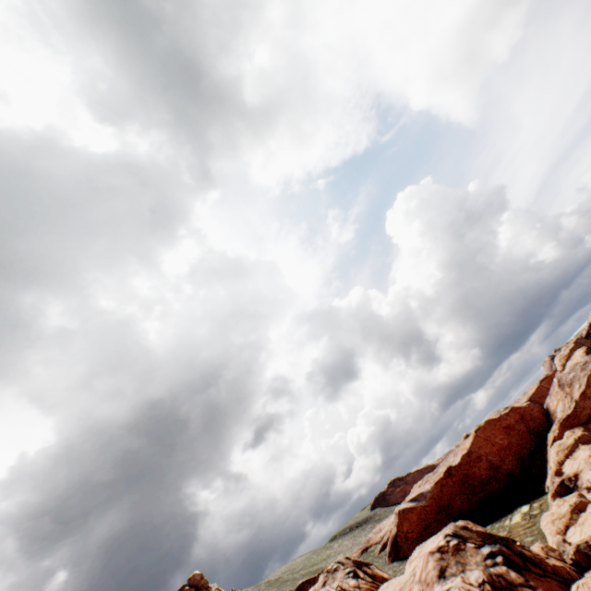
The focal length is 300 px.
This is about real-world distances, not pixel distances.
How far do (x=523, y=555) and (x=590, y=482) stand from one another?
60.9 feet

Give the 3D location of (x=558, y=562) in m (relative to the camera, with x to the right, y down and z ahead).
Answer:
(17.91, 18.22, 20.14)

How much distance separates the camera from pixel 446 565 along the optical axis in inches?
807

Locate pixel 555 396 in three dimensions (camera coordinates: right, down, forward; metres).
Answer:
(50.39, 19.60, 57.28)

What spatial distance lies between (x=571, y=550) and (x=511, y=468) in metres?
34.6

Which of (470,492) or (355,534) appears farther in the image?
(355,534)

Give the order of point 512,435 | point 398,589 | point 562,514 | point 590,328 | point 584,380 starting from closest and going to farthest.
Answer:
point 562,514
point 398,589
point 584,380
point 512,435
point 590,328

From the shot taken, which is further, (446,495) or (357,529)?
(357,529)

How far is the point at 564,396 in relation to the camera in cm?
4988

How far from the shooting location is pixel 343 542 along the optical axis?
7381 cm

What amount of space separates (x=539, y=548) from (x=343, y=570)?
25585 millimetres

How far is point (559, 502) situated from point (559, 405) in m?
33.0

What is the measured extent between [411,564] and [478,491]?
73.4 ft

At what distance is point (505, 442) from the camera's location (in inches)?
2072

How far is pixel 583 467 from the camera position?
105ft

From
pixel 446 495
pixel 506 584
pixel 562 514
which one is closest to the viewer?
pixel 506 584

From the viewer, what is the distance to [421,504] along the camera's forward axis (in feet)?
160

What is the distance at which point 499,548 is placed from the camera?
787 inches

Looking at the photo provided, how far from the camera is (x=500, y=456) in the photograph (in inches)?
2005

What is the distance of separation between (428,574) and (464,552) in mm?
3035

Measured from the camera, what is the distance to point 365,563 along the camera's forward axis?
40969mm

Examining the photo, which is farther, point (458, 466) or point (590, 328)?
point (590, 328)

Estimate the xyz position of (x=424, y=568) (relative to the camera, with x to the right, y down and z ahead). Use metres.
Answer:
(9.59, 20.32, 22.00)
